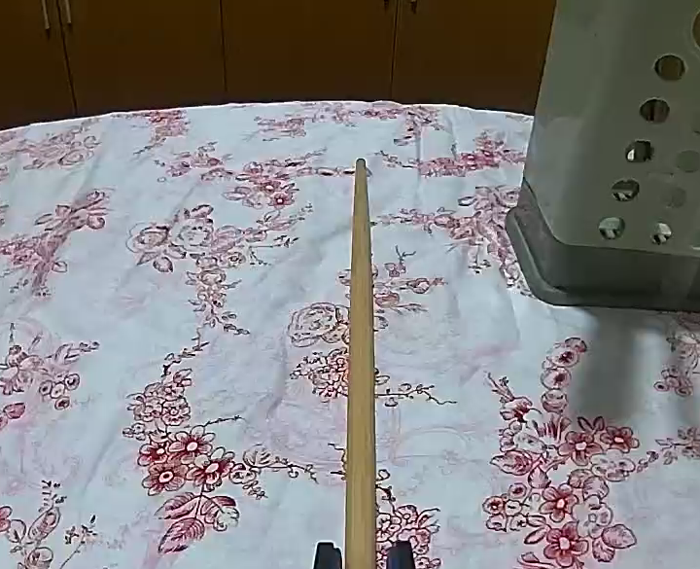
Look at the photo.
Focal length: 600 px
Q: Camera-wise, the spot at pixel x=663, y=309 or the spot at pixel x=145, y=102, which is closer?
A: the spot at pixel x=663, y=309
Q: ok so the spot at pixel x=164, y=88 and the spot at pixel x=232, y=133, which one is further away from the camera in this shot
A: the spot at pixel x=164, y=88
Q: In this picture, how far from the camera is the spot at pixel x=480, y=501? Round it.
A: 14 cm
Q: If you measured straight from the spot at pixel x=164, y=88 to the spot at pixel x=480, y=501 with a ruler, what would you get? Round it.
A: 138 cm
Q: Taking 20 cm as the threshold, is the spot at pixel x=454, y=397 beyond it from the camera?
A: nope
Q: i need the depth for the spot at pixel x=625, y=385
Round it.
A: 17 cm
